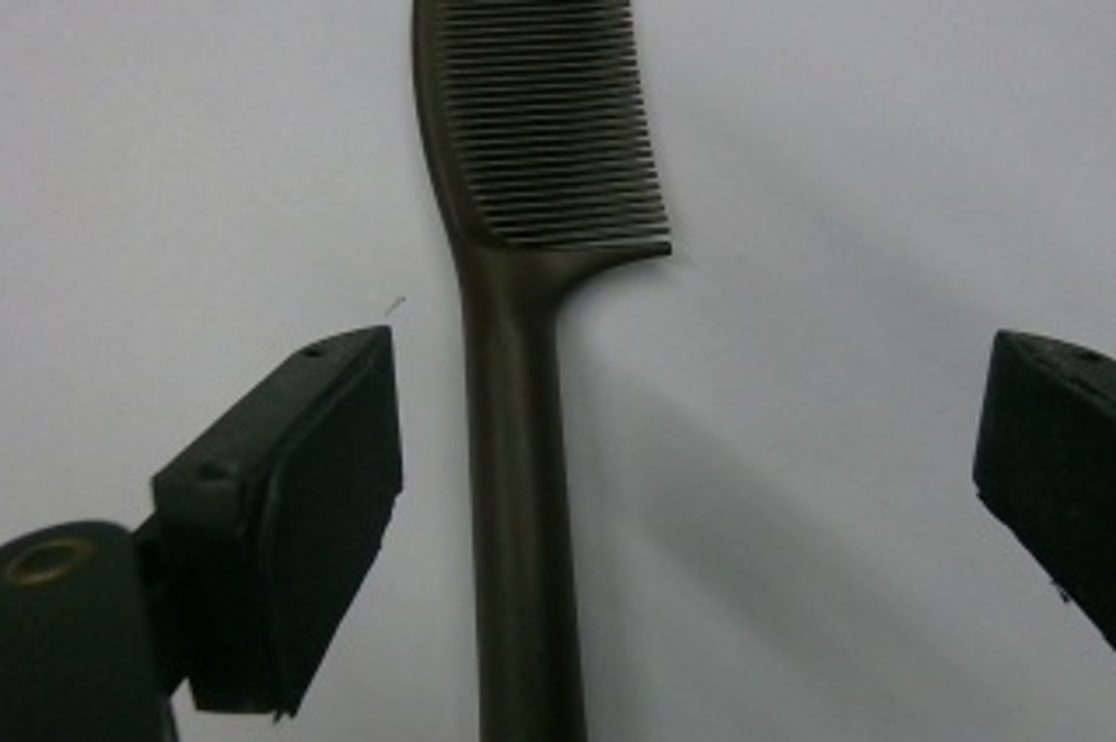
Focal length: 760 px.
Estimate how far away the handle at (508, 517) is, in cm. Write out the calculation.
True span: about 1.9 cm
Edges: (474, 520), (568, 513)
Span in pixels = sqrt((568 - 474)^2 + (520 - 513)^2) = 94 px
Depth = focal length * true span / span in pixels = 760 * 1.9 / 94 = 15.4 cm
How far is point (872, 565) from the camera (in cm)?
15.3
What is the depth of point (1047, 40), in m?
0.177
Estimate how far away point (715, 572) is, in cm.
15.4
